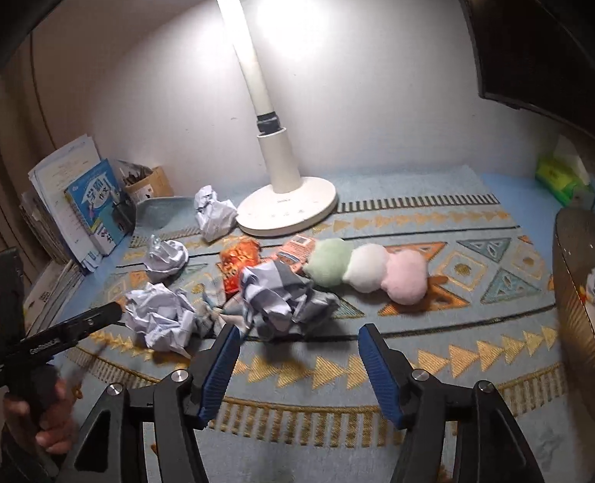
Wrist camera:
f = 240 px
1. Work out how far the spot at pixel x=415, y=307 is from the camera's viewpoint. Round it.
18 centimetres.
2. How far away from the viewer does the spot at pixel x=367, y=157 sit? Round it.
39 centimetres.
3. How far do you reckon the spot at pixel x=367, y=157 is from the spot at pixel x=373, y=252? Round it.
25 centimetres.
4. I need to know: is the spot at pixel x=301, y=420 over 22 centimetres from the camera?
No.
